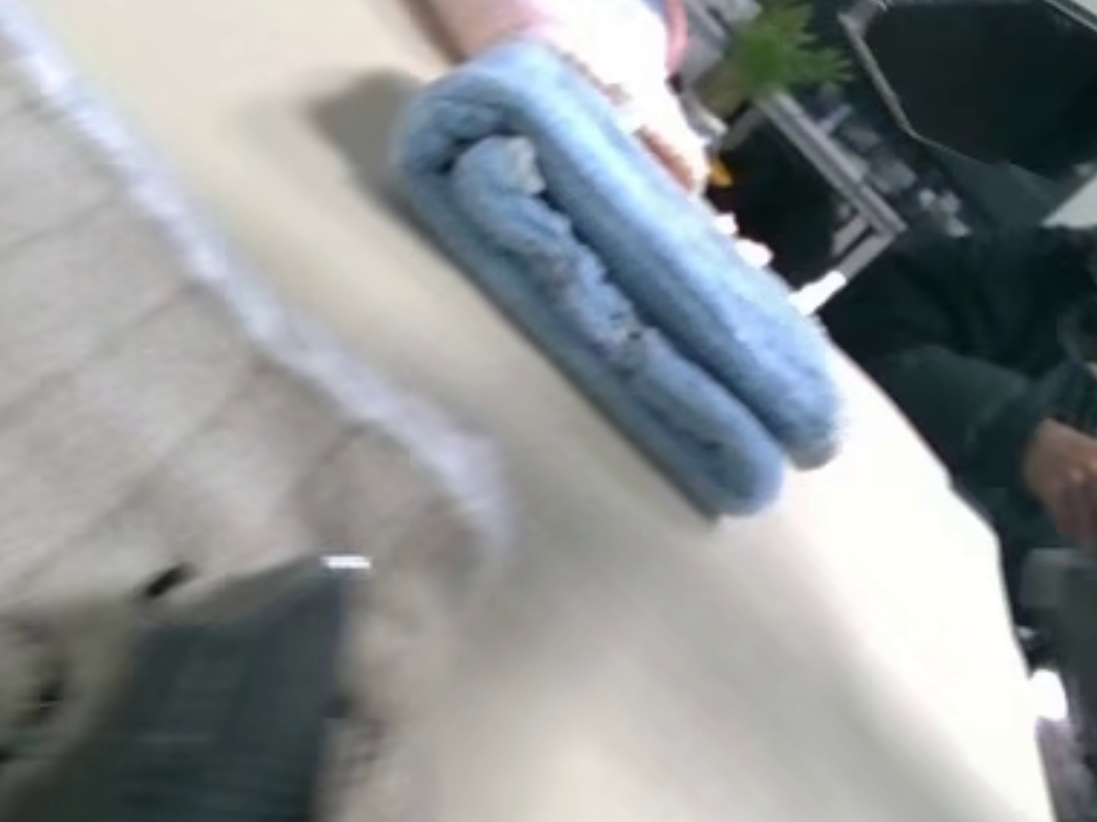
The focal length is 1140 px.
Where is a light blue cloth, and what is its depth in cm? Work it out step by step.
Location: (526, 183)
Edges: (435, 85), (816, 467)
Apparent span = √((816 - 435)² + (467 - 85)²) = 540 px
True span ≈ 15.5 cm
Distance from the camera = focal length × true span / apparent span = 1140 × 15.5 / 540 = 32.7 cm
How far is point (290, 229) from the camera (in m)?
0.255
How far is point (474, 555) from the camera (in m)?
0.210
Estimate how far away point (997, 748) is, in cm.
37.5
